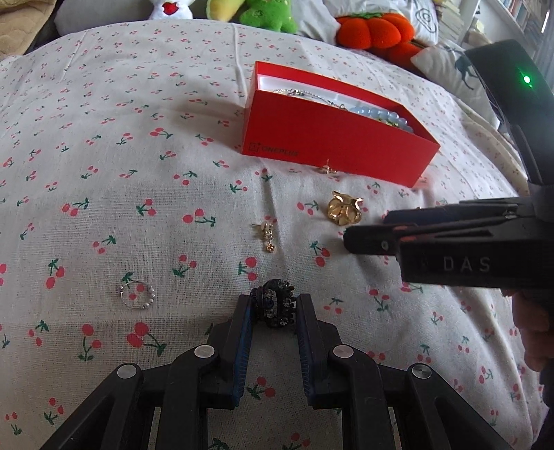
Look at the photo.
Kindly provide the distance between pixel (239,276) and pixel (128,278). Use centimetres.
5.9 cm.
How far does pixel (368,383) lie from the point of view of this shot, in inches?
2.4 in.
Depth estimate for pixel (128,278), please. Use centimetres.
11.3 cm.
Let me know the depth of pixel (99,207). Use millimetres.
128 mm.
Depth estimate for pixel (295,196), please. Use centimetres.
18.1 cm.
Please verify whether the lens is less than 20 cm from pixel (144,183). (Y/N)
Y.
